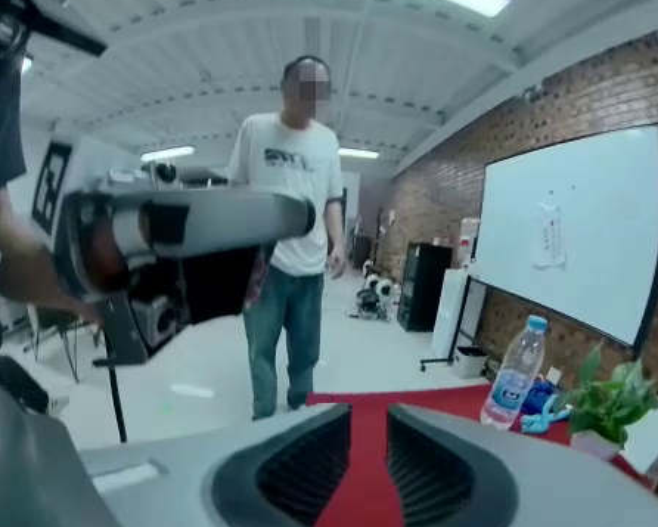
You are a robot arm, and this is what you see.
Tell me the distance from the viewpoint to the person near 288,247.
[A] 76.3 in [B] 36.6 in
[B]
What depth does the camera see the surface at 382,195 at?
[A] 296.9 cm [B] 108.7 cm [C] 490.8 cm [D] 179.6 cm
[C]
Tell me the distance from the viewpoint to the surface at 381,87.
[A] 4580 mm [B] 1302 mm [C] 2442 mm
[C]
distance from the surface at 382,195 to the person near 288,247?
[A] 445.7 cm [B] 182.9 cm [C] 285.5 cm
[A]
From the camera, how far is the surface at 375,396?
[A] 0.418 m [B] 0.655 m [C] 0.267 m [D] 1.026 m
[A]
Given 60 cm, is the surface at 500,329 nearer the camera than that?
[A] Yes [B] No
[B]
